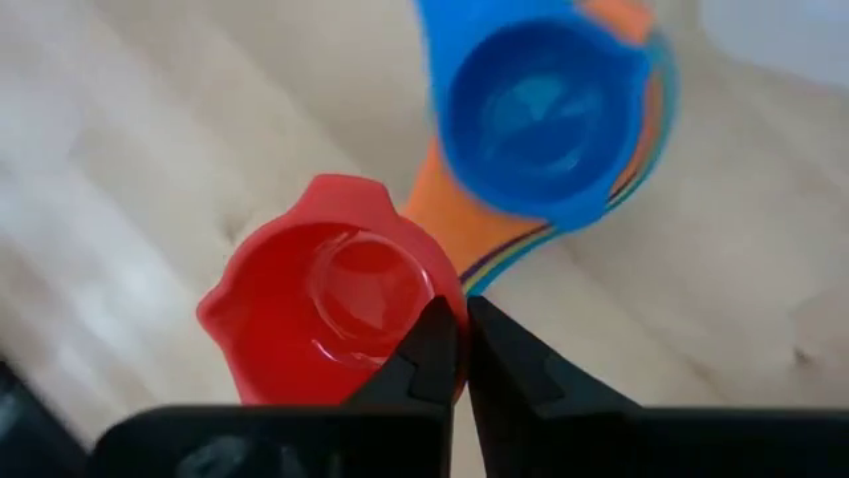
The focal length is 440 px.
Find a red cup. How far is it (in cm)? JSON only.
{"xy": [337, 272], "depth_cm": 12.6}
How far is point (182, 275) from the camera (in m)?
0.278
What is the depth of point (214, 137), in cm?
25.2
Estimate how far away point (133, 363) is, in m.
0.307
